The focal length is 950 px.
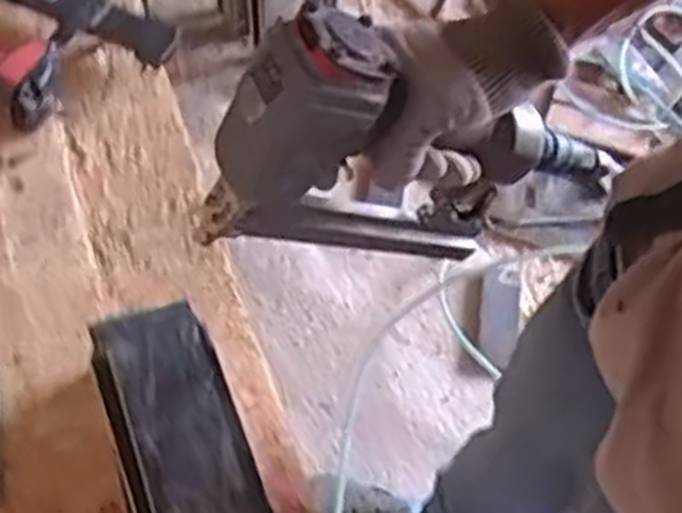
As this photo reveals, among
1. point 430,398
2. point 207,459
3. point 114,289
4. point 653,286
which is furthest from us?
point 430,398

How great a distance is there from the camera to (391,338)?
5.253ft

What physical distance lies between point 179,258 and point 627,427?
474mm

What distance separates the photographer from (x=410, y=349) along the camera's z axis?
1607mm

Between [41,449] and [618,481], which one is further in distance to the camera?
[41,449]

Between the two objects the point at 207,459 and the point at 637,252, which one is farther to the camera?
the point at 207,459

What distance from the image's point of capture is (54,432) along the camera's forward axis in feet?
2.440

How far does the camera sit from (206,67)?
1.862m

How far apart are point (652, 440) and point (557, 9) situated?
23.2cm

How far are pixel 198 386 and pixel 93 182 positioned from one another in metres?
0.351

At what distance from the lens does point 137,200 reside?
2.879ft

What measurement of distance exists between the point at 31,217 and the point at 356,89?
46.8 cm

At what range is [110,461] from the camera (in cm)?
73.8

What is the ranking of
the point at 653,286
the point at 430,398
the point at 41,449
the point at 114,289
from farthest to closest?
the point at 430,398 > the point at 114,289 > the point at 41,449 > the point at 653,286

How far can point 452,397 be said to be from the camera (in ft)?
5.092

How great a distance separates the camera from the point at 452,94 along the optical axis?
513 millimetres

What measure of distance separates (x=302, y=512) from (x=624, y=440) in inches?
12.99

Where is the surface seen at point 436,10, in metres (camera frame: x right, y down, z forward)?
(0.211, -0.551, 2.150)

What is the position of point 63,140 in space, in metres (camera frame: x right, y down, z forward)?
(-0.269, -0.112, 0.899)

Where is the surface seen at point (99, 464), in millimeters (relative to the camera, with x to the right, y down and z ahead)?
(-189, 163, 734)

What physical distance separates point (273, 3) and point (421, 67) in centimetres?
160.0

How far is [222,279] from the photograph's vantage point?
842 mm
